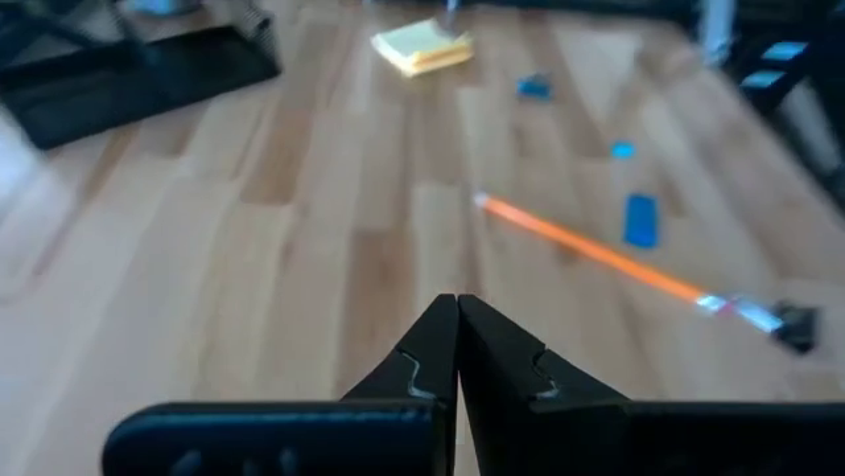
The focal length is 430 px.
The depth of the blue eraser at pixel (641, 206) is 33.6 cm.
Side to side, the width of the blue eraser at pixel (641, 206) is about 2.6 cm.
